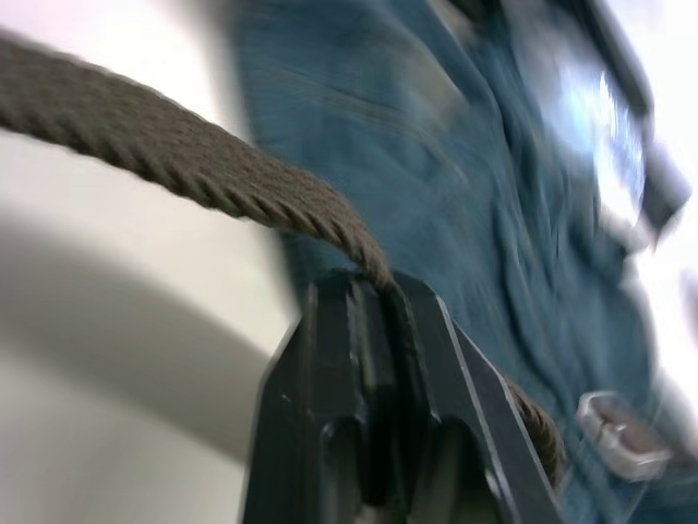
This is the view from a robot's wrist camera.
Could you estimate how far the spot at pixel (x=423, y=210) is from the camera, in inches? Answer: It's about 8.6 inches away.
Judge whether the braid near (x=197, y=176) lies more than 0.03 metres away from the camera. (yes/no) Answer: yes
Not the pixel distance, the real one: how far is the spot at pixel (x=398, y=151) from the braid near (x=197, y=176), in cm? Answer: Approximately 17.4 centimetres.
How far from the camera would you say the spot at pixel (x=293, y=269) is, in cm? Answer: That's 15.7 centimetres.
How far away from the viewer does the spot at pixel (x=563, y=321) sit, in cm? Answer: Depth: 29.0 centimetres.
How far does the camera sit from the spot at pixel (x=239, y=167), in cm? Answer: That's 7.0 centimetres.
